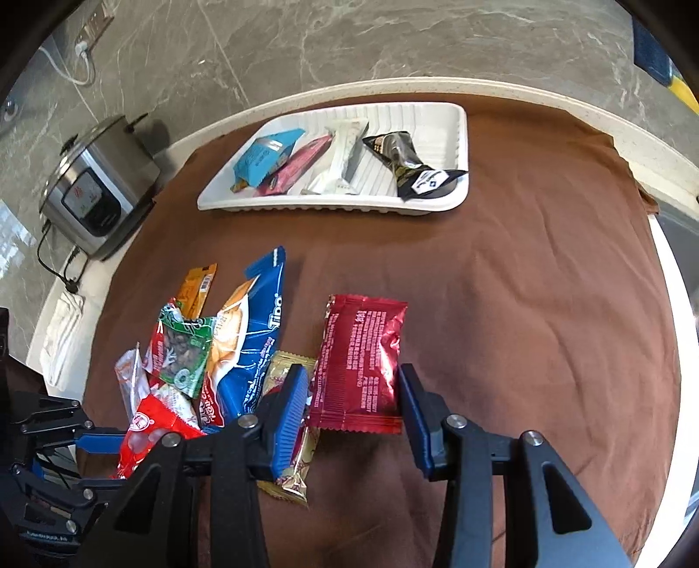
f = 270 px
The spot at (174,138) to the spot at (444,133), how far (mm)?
532 mm
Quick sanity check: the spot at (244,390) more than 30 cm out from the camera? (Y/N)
N
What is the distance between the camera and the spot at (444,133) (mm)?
246 mm
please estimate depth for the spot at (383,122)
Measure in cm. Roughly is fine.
28 cm
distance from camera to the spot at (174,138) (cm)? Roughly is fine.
40 cm
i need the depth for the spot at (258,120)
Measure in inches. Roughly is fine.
14 in
